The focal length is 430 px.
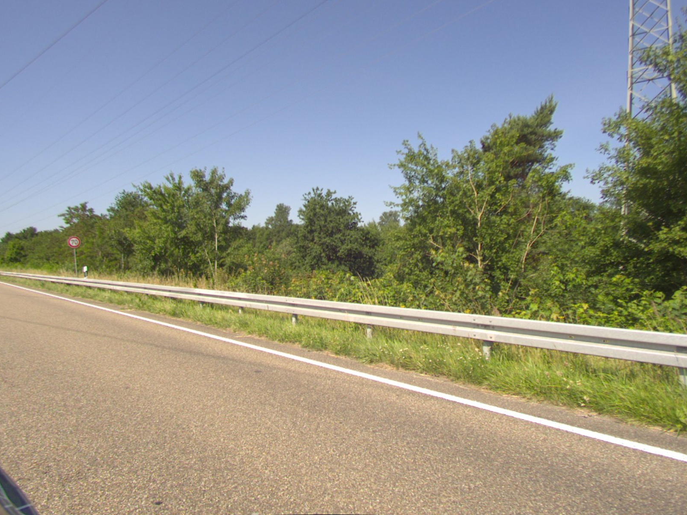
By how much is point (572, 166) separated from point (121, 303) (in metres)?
15.0

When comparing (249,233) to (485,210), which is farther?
(249,233)

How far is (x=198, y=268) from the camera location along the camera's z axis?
2449cm

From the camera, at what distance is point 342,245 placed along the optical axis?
3593cm

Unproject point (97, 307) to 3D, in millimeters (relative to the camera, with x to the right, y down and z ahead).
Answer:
(-8137, 1621, 13880)

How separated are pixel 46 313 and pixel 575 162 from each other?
16137 millimetres

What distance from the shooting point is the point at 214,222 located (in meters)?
22.2

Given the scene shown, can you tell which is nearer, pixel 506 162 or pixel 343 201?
pixel 506 162

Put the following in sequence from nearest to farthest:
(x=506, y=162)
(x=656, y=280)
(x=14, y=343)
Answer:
(x=14, y=343), (x=656, y=280), (x=506, y=162)

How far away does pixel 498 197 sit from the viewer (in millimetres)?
13112

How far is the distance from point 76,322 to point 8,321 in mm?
2159

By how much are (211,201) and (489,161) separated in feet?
47.2

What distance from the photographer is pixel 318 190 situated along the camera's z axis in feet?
128

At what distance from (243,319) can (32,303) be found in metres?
11.8

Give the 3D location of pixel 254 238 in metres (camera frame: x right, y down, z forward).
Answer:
(-4.78, -1.00, 22.79)

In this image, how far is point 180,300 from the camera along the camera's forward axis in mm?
12658

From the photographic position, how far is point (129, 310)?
1295 cm

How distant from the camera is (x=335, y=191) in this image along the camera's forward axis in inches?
1545

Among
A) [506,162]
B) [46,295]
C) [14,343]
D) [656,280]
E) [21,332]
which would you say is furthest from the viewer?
[46,295]

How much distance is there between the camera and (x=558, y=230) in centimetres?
1219

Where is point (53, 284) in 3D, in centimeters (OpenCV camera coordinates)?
(-1731, 155, 2499)

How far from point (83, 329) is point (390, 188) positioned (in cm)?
949

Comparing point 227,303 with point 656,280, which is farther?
point 656,280
